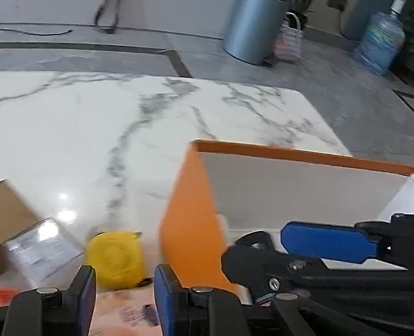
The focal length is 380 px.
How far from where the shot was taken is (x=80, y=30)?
155.8cm

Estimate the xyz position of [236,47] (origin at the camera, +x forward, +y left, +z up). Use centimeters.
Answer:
(177.9, -15.5, 57.2)

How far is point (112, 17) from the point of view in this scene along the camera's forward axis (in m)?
1.63

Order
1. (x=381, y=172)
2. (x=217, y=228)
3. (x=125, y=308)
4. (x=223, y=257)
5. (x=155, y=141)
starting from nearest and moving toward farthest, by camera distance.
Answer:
(x=223, y=257) → (x=217, y=228) → (x=125, y=308) → (x=381, y=172) → (x=155, y=141)

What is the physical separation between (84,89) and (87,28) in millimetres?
1242

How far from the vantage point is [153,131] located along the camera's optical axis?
0.50 metres

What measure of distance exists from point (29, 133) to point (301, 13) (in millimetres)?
1956

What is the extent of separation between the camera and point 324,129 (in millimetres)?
659

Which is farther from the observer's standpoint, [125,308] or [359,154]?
[359,154]

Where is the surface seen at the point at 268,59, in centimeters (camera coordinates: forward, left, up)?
(192.1, -33.0, 55.1)

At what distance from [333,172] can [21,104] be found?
38.7 cm

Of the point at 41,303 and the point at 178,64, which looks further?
the point at 178,64

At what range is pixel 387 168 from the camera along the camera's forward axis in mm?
402

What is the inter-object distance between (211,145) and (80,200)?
6.02 inches

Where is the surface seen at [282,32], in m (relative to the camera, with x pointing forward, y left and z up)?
(1.862, -0.406, 0.679)

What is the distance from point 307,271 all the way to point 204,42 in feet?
5.95

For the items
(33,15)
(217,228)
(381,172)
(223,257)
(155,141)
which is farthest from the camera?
(33,15)

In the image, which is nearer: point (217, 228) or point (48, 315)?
point (48, 315)

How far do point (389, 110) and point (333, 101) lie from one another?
500 millimetres

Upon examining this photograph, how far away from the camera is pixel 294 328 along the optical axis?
0.08m

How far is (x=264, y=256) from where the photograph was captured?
0.17 metres

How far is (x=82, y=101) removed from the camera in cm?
49.9

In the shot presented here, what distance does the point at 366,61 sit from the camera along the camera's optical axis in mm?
2458
